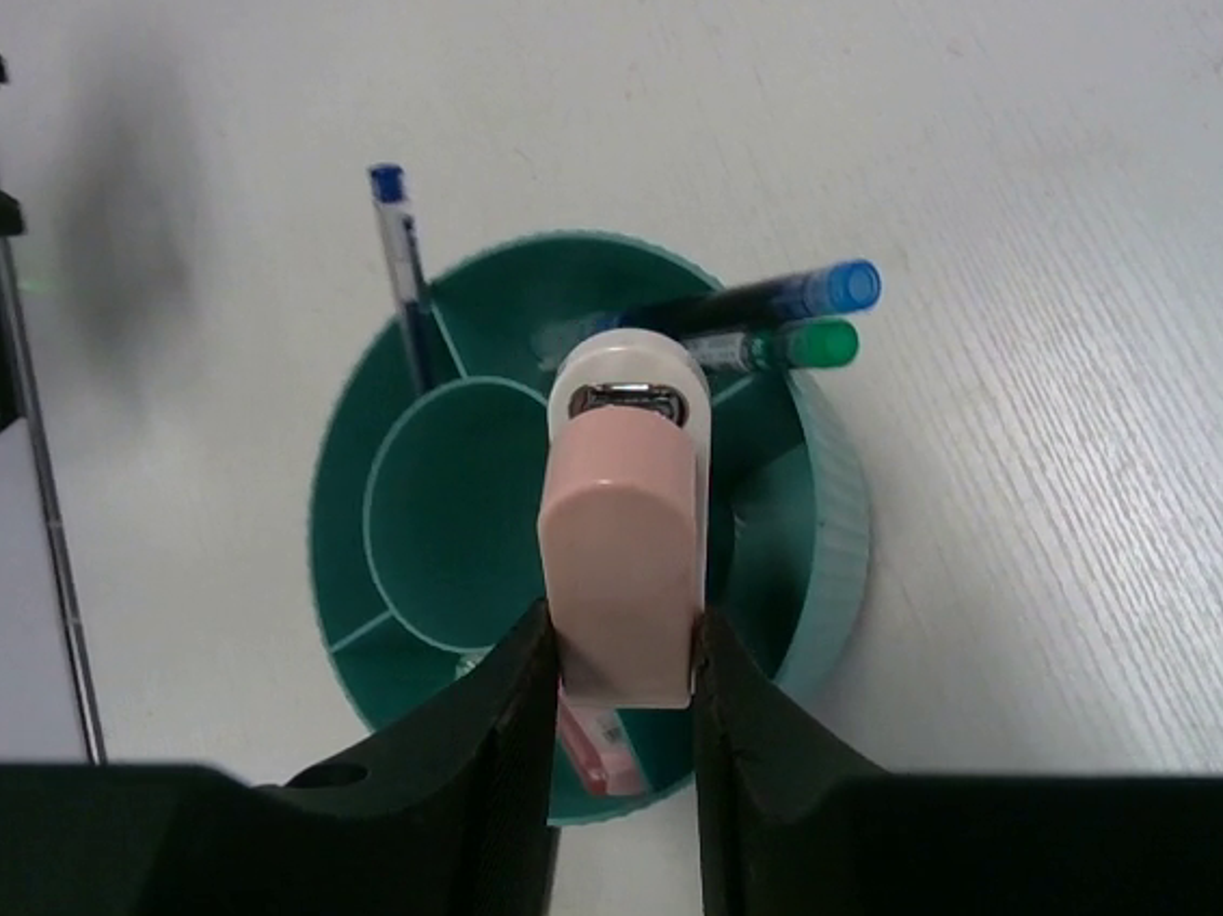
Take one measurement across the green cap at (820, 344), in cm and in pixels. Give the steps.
Real span ≈ 1.4 cm
Opposite edges: (787, 344), (858, 344)
Span in the image = 858 - 787 = 71 px
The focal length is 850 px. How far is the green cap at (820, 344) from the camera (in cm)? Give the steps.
Depth = focal length * real span / span in the image = 850 * 1.4 / 71 = 16.8 cm
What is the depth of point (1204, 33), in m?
0.246
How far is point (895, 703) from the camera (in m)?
0.267
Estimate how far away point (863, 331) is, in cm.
27.9
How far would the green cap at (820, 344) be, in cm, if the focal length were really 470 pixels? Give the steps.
Depth = focal length * real span / span in the image = 470 * 1.4 / 71 = 9.3 cm
